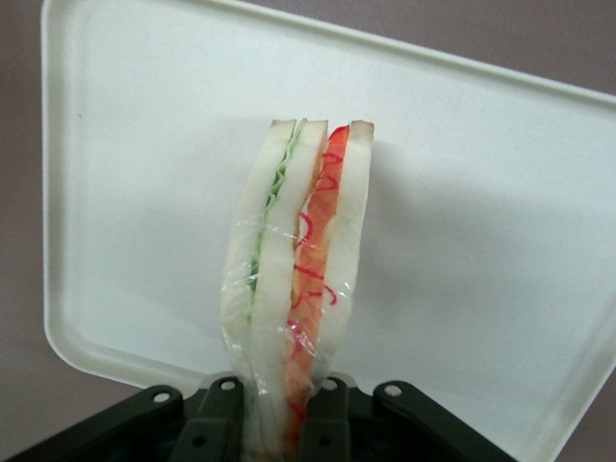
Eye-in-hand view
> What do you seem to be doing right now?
I seem to be picking up or placing a wrapped sandwich over a tray.
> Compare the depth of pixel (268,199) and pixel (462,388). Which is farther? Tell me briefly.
Checking pixel (268,199) against pixel (462,388), the farther from the camera turns out to be pixel (462,388).
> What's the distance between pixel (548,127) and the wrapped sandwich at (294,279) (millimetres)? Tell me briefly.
Going straight from pixel (548,127) to the wrapped sandwich at (294,279) covers 174mm.
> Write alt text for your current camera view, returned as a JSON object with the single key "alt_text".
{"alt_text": "A black robot gripper at the lower end of a plastic-wrapped sandwich, with an off-white tray behind it."}
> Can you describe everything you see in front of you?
I see a sandwich in clear plastic wrap, with white bread, a green layer and an orange-red filling with bright red strips. My black gripper is at the bottom of the view, at the lower end of the sandwich. Behind it is a large off-white tray with a raised rim, resting on a brownish-grey surface.
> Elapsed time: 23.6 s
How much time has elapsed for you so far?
The elapsed time is 23.6 seconds.
